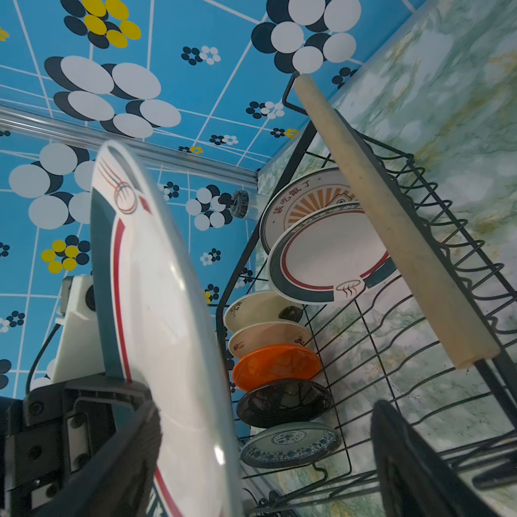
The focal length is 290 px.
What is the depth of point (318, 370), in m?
0.468
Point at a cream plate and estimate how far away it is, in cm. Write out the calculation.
Position in the image: (256, 336)
Edges: (228, 344), (308, 329)
Size in the image = √((308 − 228)² + (344 − 329)²) = 81 px
Real size ≈ 13.9 cm
Distance from the camera = focal length × real size ÷ size in the image = 290 × 13.9 ÷ 81 = 49.8 cm
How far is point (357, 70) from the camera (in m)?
0.538
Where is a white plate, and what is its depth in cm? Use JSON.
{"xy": [265, 306], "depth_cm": 51.7}
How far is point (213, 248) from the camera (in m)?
0.848
